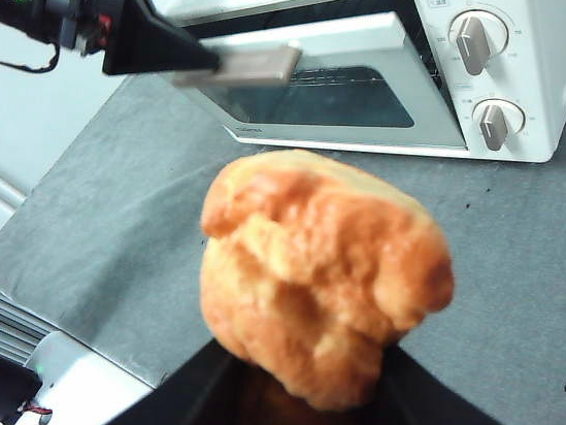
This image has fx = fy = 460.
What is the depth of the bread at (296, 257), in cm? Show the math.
Actual size ≈ 4.6 cm
Edges: (207, 194), (404, 333)
Size in the image = sqrt((404 - 207)^2 + (333 - 194)^2) = 241 px
Distance = focal length * actual size / size in the image = 460 * 4.6 / 241 = 8.8 cm
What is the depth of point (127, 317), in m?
0.54
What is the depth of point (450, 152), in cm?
41.1
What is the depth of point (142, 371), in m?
0.48
